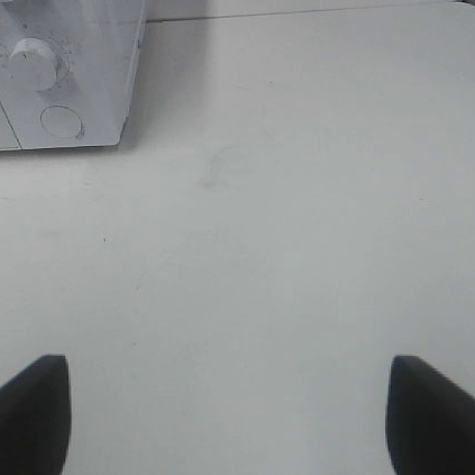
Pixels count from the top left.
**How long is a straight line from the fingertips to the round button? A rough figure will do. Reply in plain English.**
Something like 429 mm.

